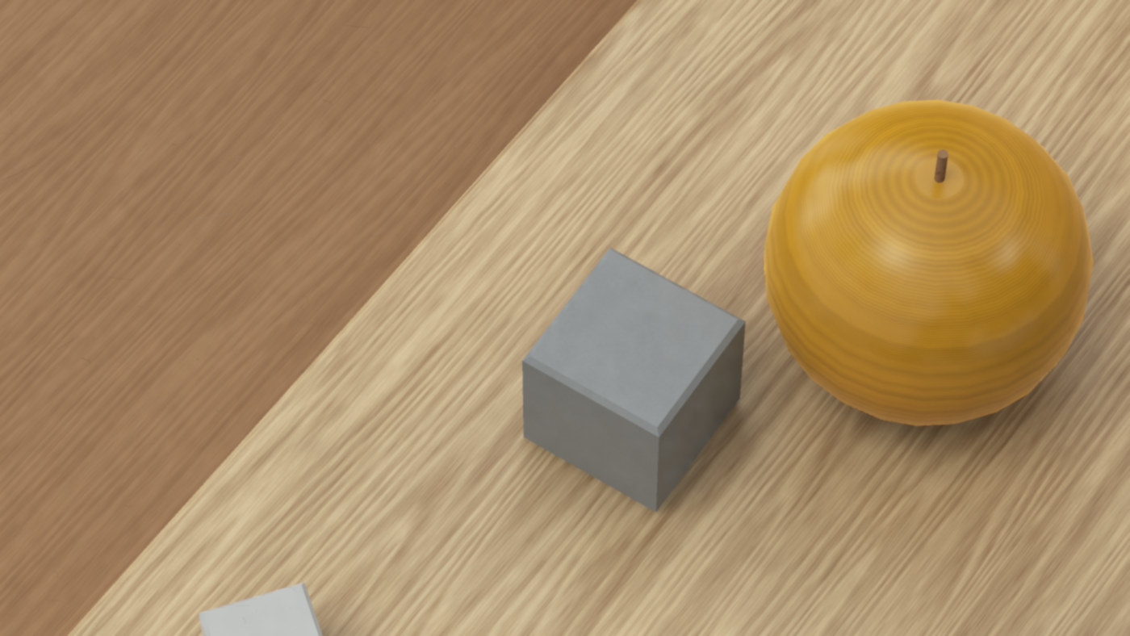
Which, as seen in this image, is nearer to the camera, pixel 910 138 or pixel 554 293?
pixel 910 138

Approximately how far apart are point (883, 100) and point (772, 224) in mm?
89

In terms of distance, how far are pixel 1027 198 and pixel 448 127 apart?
0.99 m

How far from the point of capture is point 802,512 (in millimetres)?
969

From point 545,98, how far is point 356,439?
95.3 cm

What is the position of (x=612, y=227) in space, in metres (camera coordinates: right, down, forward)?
(0.012, -0.023, 1.013)

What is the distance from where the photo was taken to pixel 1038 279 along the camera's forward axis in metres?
0.93

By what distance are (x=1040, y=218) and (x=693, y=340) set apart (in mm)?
87

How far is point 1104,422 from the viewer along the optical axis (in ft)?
3.22

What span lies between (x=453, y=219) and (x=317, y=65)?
928 mm

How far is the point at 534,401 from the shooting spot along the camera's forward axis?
0.96 m

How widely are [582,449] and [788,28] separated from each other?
14.6 centimetres

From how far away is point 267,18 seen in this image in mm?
1948

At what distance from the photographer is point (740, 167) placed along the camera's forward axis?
1.02 m

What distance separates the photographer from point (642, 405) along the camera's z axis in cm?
94.0

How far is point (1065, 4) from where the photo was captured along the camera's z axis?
3.448 ft

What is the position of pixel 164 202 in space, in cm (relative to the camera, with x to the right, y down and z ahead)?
(-19.1, -5.5, 189.0)

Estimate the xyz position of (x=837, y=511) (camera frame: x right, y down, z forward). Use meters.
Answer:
(0.066, 0.047, 0.969)

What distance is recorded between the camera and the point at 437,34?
6.375 feet

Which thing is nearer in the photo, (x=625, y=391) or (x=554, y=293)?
(x=625, y=391)
